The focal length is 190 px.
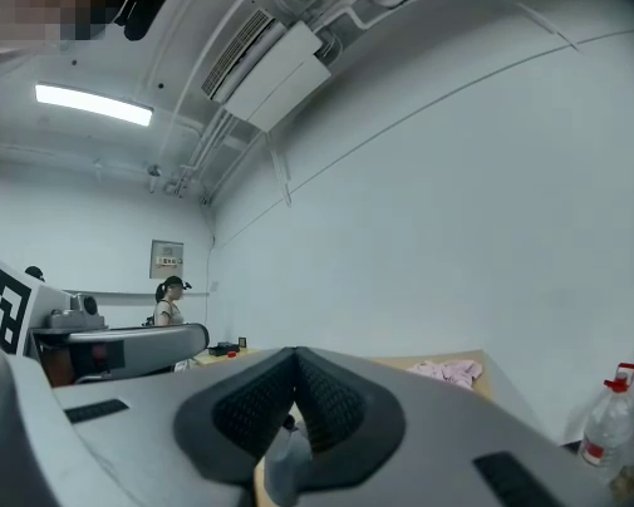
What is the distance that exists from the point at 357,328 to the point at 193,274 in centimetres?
253.0

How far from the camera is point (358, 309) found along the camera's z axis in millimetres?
1207

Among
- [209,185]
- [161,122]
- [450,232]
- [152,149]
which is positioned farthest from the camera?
[209,185]

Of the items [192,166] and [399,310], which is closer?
[399,310]

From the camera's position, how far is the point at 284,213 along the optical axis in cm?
175.5

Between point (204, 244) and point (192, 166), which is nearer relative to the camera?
point (192, 166)

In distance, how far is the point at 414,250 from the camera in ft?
3.363

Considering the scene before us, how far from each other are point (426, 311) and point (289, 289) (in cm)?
107.1

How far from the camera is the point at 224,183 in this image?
8.758ft

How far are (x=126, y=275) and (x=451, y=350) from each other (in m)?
3.325

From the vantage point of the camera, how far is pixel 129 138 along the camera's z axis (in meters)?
1.502

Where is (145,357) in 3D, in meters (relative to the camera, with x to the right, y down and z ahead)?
(-0.105, 0.066, 0.081)

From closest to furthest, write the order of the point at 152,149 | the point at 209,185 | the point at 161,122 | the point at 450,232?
the point at 450,232 → the point at 161,122 → the point at 152,149 → the point at 209,185

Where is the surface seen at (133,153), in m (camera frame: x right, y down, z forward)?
(-2.459, -1.390, 1.703)

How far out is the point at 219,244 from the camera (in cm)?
268.9

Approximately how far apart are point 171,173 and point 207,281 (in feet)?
5.757

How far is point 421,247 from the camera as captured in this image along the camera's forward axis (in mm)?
1006

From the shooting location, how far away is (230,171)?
7.873 ft

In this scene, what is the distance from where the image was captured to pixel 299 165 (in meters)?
1.699

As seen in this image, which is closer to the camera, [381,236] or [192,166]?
[381,236]

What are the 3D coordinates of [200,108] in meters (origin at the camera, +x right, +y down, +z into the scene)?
(-1.314, -1.714, 1.631)

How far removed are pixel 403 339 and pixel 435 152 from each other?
109.7cm

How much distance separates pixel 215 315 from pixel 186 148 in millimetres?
2469
